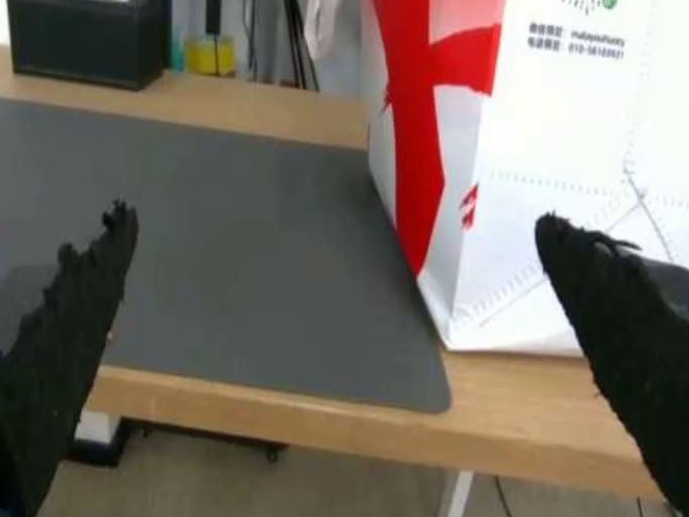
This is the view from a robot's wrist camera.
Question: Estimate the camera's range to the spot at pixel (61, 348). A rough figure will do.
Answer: 9 cm

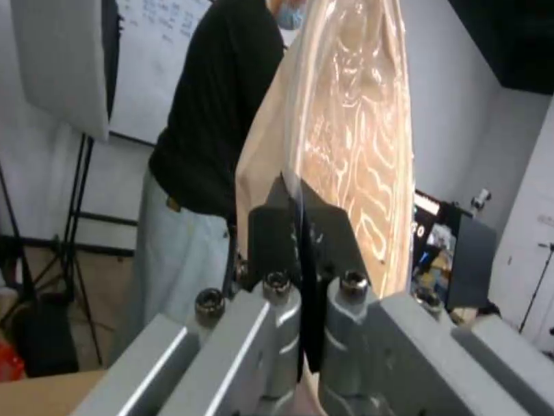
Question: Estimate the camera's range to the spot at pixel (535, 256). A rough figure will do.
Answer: 441 cm

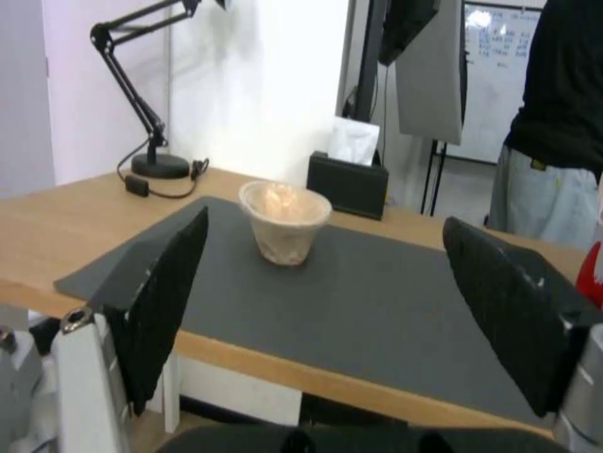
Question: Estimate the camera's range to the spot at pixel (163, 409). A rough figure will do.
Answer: 116 cm

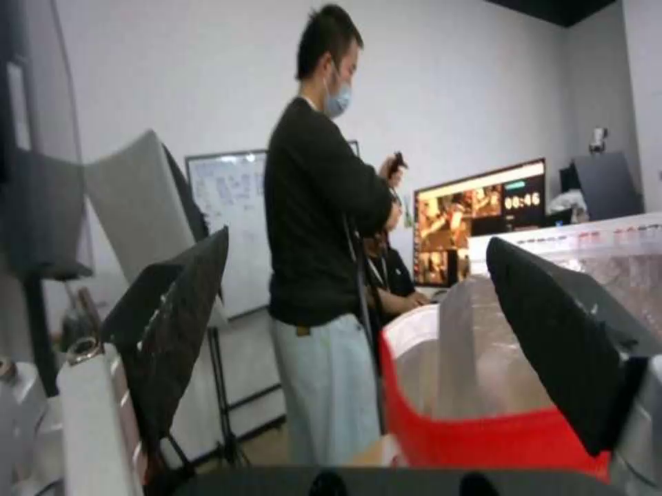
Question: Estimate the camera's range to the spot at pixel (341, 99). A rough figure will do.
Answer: 124 cm

